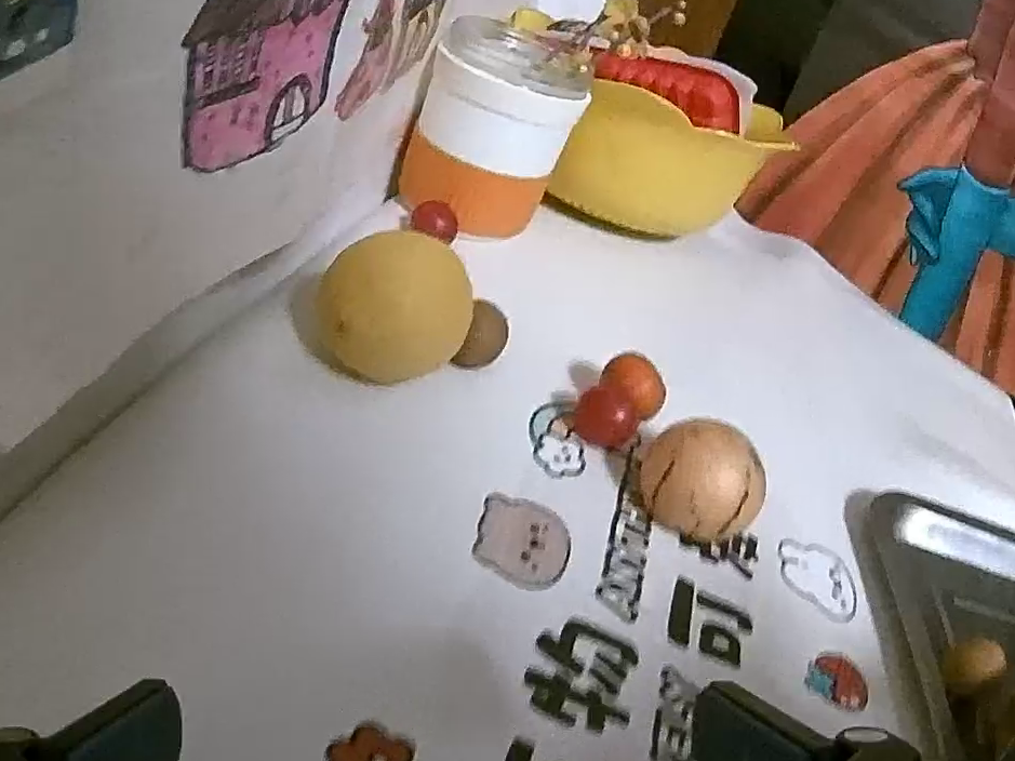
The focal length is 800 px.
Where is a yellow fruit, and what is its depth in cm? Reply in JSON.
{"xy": [396, 297], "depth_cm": 27.5}
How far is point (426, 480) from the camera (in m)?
0.272
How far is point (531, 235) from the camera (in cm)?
45.0
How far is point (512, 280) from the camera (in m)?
0.403
